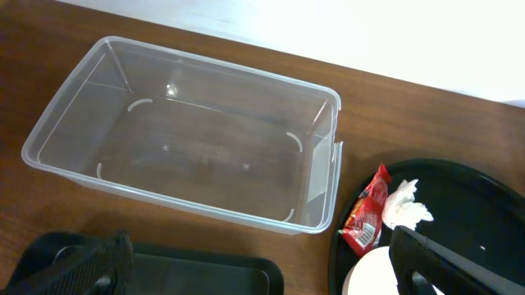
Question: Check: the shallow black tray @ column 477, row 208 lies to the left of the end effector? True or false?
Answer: False.

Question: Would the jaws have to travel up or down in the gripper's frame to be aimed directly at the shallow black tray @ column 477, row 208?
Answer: It's down in the gripper's frame.

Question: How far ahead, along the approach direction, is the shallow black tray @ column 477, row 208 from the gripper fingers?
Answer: 9.8 inches in the pointing direction.

